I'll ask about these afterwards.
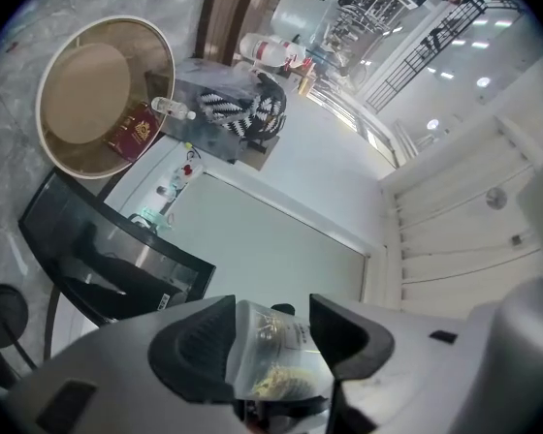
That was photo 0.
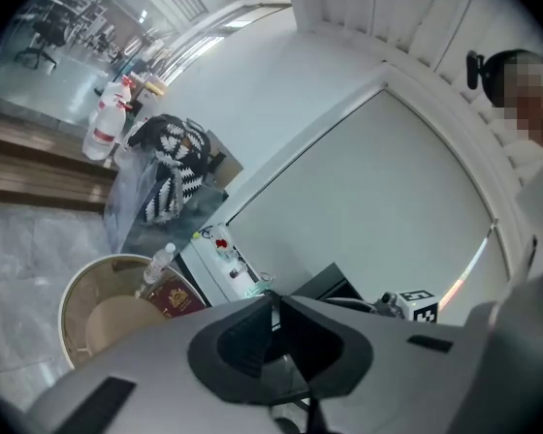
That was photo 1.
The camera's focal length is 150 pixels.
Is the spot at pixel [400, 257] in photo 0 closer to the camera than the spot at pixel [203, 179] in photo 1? no
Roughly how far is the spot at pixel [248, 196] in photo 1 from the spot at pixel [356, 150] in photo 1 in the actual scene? around 3.1 feet
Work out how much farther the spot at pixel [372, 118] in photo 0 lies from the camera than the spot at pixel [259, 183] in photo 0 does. around 10.1 feet
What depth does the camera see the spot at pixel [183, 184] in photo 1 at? around 2.1 feet
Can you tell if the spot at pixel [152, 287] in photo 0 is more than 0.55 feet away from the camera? yes
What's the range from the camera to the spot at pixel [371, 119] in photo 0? around 14.3 feet
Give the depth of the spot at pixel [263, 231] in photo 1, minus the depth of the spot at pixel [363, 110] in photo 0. -10.1 feet
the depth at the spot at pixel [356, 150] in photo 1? around 3.3 feet
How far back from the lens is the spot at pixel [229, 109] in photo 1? around 3.8 feet
